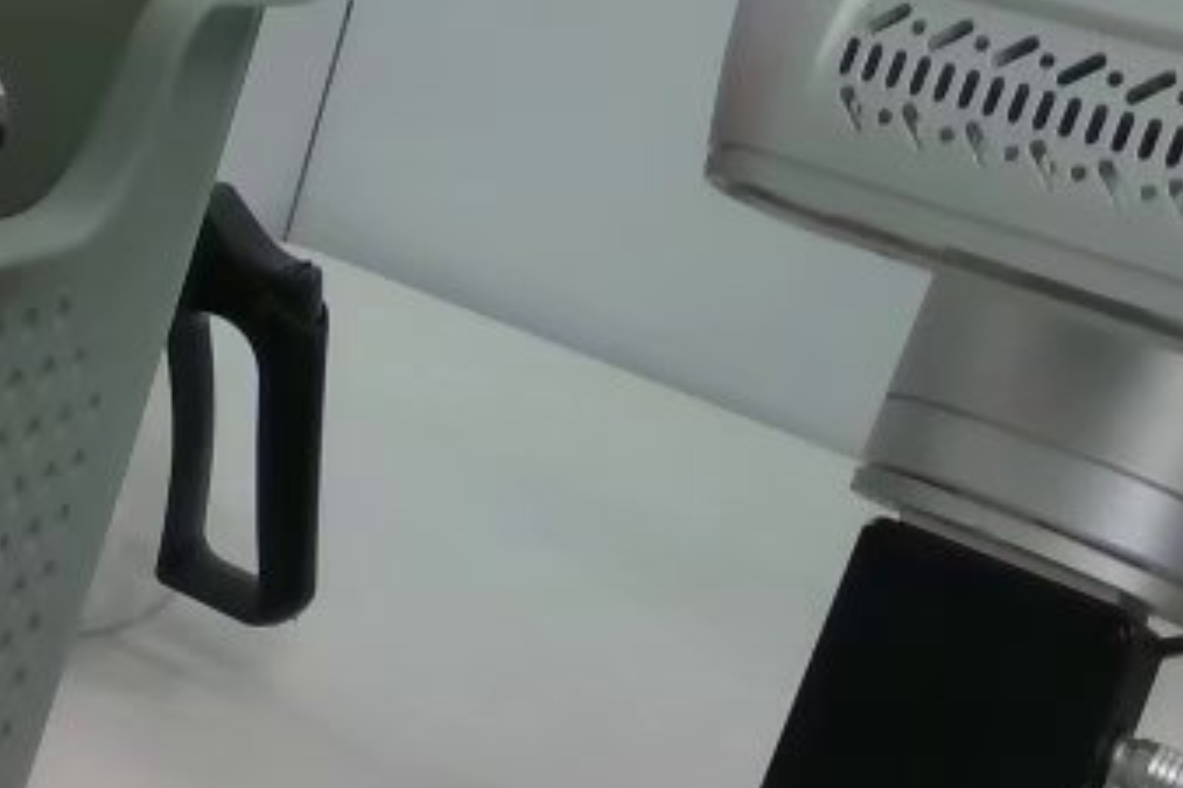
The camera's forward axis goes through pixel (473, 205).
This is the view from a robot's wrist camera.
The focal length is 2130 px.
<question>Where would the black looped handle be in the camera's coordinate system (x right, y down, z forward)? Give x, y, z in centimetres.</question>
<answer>(-5.5, 1.7, 50.6)</answer>
